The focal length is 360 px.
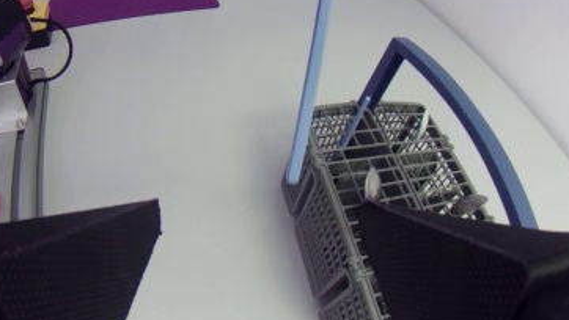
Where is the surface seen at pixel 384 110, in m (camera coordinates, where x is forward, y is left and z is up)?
(0.355, -0.103, 0.049)

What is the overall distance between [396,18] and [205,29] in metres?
0.455

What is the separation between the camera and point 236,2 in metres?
0.671

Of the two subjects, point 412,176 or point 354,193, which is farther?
point 412,176

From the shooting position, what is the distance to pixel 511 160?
1.744 ft

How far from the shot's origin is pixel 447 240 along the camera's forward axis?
2.58 inches

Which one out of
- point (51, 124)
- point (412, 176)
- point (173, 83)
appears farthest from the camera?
point (173, 83)

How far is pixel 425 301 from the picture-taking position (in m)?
0.072

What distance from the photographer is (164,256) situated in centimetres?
33.9

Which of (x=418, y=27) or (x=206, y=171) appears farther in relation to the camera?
(x=418, y=27)

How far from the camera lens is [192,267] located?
0.340m

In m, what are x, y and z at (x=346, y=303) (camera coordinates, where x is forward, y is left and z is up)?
(0.278, -0.052, -0.120)

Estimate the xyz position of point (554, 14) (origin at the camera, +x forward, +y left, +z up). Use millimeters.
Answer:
(533, -562, 273)

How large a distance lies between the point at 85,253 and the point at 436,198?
11.65 inches

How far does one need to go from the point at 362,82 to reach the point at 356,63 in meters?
0.052

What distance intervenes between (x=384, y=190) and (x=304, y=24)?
1.527 ft

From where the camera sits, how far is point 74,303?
0.194ft

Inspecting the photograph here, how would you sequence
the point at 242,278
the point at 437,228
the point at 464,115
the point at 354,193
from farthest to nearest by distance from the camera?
1. the point at 242,278
2. the point at 354,193
3. the point at 464,115
4. the point at 437,228

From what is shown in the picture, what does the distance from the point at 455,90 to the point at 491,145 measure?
0.162 ft

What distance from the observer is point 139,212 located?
90mm

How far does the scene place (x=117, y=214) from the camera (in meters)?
0.078

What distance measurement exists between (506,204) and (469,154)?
14.53 inches
